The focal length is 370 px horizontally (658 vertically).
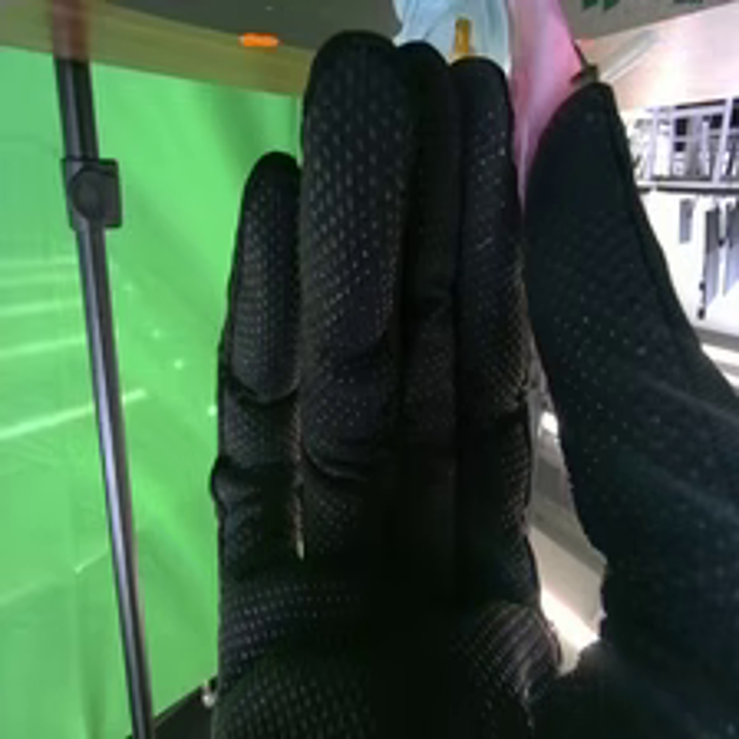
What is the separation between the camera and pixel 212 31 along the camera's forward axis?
0.214m

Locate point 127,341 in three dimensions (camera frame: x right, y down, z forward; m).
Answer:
(-0.642, -0.038, 0.966)

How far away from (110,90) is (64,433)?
0.483 metres

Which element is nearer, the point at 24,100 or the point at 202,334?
the point at 24,100

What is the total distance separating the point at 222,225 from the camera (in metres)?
1.078

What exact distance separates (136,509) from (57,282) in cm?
39.0

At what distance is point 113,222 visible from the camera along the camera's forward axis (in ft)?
0.990

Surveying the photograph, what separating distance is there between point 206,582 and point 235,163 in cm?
75.5

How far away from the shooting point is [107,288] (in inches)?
12.07

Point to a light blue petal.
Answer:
[453, 24]

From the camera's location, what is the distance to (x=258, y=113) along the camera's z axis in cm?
111.7

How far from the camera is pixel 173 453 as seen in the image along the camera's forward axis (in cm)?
108.5

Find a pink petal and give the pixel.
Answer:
(539, 67)

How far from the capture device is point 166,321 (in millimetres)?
1017

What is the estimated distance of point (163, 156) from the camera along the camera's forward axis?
953 mm

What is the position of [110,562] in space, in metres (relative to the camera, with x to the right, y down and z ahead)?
(-0.724, 0.304, 1.019)

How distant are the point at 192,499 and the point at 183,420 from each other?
0.152m
